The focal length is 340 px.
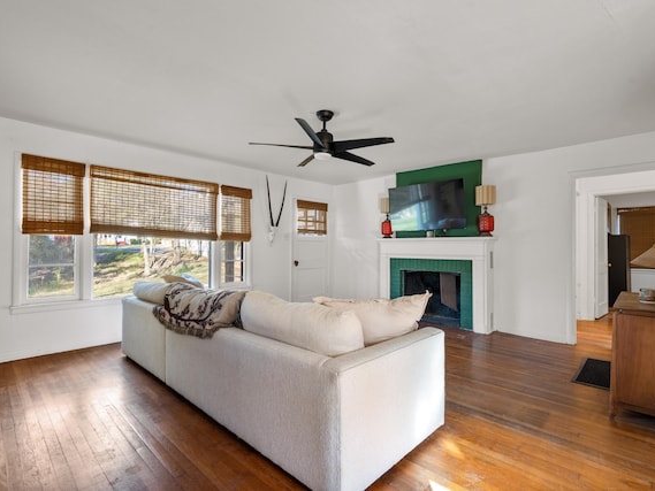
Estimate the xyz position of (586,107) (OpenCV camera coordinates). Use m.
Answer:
(2.24, -1.20, 2.98)

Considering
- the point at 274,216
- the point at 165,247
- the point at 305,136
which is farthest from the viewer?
the point at 274,216

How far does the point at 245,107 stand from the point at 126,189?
2070mm

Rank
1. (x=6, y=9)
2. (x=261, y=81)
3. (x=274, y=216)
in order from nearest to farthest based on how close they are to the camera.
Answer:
(x=6, y=9)
(x=261, y=81)
(x=274, y=216)

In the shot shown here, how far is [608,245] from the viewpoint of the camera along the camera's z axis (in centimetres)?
607

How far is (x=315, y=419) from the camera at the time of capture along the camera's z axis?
1497mm

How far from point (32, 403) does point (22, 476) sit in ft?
3.25

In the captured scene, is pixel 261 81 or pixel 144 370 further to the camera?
pixel 144 370

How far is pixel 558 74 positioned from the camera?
2420mm

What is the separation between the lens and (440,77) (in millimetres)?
2470

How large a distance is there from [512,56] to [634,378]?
7.34ft

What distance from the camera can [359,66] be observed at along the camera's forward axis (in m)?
2.32

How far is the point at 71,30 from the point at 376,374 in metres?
2.52

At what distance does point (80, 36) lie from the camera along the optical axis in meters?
2.02

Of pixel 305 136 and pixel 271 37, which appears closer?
pixel 271 37

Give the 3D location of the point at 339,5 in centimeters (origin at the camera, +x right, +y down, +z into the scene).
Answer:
(6, -121, 173)

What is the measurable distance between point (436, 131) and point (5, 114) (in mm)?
4215

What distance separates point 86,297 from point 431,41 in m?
4.17

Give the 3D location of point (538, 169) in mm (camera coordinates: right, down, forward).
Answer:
(2660, -960, 4340)

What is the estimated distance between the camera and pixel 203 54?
2.20m

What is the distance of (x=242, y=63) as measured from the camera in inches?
90.5

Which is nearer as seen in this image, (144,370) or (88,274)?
(144,370)

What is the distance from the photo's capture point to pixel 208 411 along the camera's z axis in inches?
87.1
